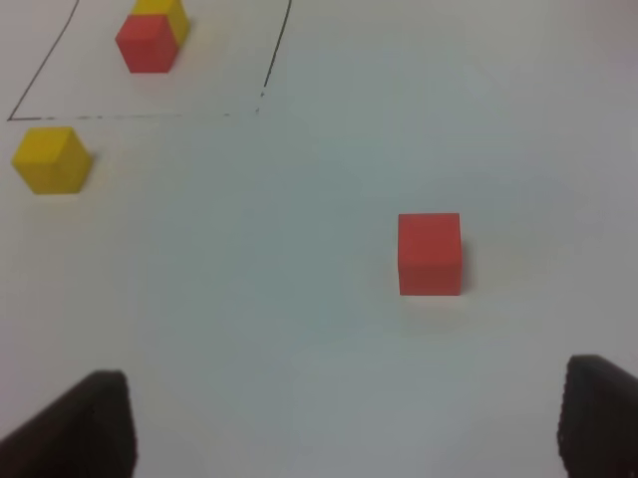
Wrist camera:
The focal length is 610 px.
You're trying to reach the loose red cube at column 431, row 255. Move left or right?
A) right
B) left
A
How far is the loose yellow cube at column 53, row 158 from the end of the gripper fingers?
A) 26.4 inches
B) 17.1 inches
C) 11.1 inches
B
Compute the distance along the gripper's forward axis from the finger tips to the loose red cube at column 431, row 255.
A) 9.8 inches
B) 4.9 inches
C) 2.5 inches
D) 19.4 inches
A
